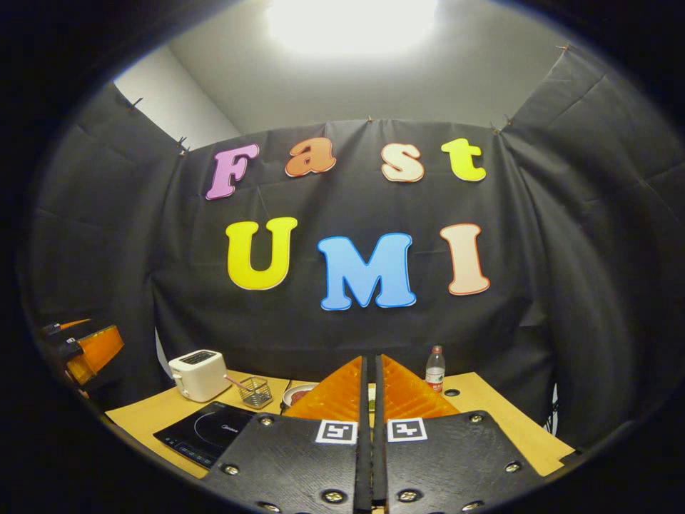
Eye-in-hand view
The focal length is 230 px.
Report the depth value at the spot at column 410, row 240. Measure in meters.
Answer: The spot at column 410, row 240 sits about 0.829m away.
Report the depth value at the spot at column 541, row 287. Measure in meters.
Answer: The spot at column 541, row 287 sits about 0.612m away.
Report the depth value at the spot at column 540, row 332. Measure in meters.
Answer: The spot at column 540, row 332 sits about 0.575m away.
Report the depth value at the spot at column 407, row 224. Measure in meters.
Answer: The spot at column 407, row 224 sits about 0.841m away.
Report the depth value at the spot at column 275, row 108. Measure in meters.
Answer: The spot at column 275, row 108 sits about 2.083m away.
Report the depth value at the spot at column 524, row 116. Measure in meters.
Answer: The spot at column 524, row 116 sits about 0.622m away.
